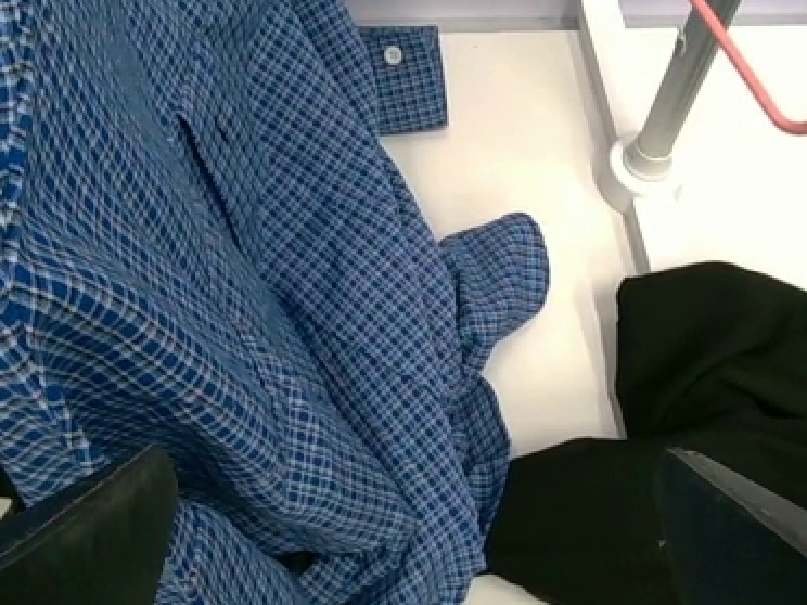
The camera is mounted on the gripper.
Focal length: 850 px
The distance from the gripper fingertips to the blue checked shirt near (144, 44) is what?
0.237 m
